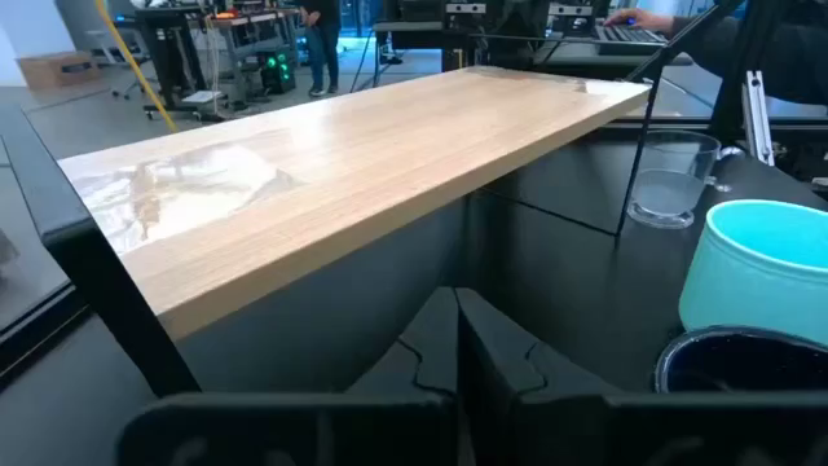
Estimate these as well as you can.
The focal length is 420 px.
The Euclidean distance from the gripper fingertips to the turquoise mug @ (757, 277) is 211 mm.
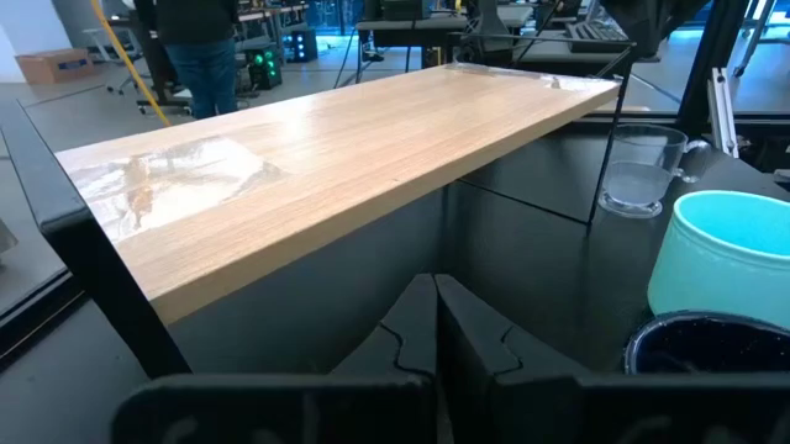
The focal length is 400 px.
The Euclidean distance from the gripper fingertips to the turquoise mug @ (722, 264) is 211 mm.
